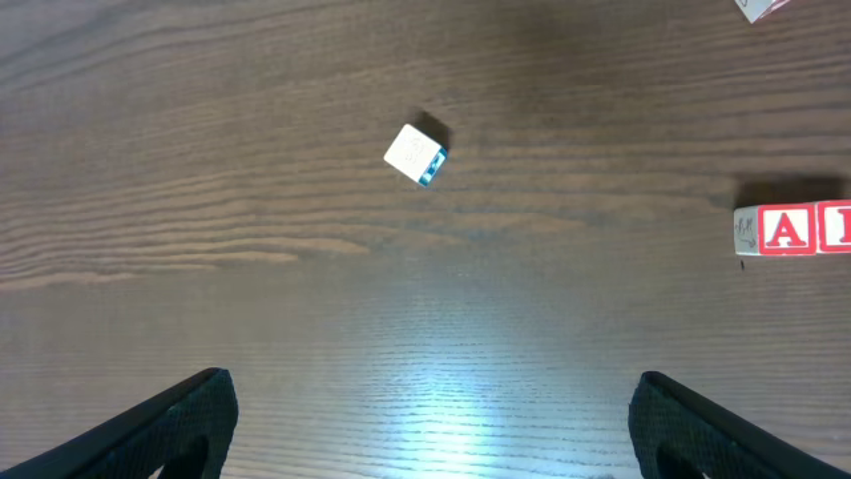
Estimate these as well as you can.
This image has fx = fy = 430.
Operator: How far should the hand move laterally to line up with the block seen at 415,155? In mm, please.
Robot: 9 left
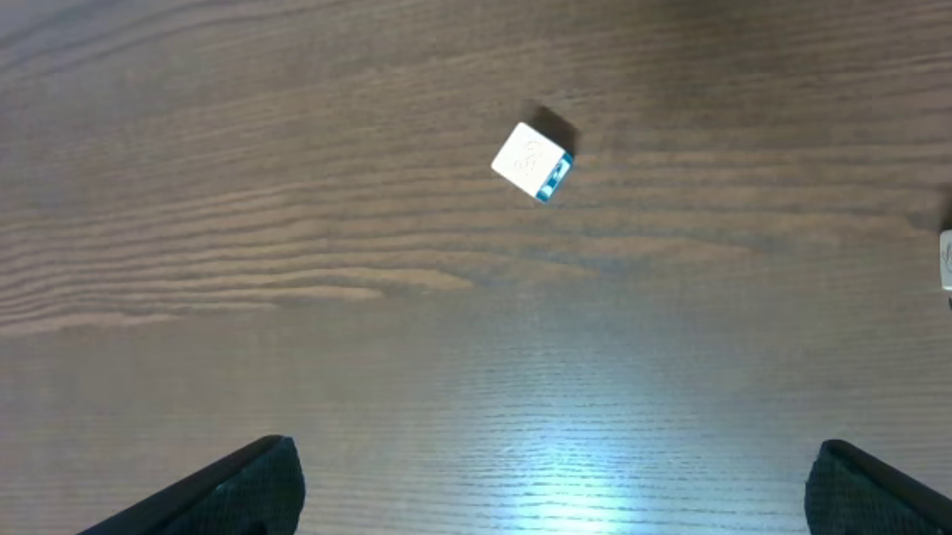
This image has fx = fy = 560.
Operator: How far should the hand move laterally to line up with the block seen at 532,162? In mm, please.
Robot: 9 left
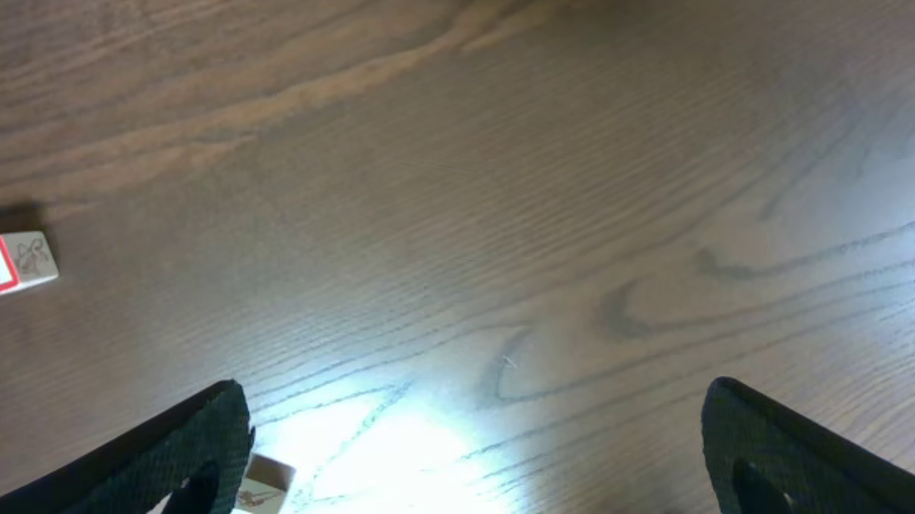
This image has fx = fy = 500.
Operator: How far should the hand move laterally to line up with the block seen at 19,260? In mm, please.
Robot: 248 left
